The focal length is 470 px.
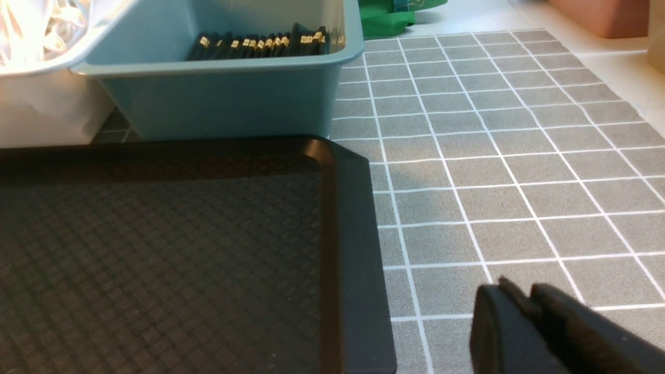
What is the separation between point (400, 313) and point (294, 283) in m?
0.069

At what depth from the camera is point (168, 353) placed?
0.859 ft

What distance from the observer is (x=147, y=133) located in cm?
42.6

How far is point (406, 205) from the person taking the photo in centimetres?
37.1

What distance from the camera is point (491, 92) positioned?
51.3cm

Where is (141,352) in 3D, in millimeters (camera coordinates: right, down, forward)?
(-111, 87, 262)

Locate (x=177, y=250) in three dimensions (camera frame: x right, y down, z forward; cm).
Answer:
(-11.2, 3.8, 32.3)

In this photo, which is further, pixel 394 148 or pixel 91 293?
pixel 394 148

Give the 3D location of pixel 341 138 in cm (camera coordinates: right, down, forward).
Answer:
(-0.1, -5.4, 44.8)

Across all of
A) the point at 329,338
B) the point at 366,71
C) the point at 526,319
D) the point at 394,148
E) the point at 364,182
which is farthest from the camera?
the point at 366,71

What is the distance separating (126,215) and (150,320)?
105 mm

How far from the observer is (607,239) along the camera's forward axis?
13.31 inches

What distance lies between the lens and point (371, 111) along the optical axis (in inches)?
19.26

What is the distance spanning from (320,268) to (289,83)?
15.3 cm

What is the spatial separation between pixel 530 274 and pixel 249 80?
24.9 cm

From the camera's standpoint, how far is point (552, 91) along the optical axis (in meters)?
0.511

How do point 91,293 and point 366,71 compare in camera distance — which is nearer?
point 91,293

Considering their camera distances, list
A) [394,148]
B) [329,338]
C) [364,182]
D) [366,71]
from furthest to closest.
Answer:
[366,71], [394,148], [364,182], [329,338]

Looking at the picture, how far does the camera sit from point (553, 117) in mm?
470

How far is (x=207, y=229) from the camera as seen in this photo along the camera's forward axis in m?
0.337

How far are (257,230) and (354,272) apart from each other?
0.095m

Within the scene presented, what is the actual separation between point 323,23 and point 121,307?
44.3cm

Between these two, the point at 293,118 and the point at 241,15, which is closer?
the point at 293,118
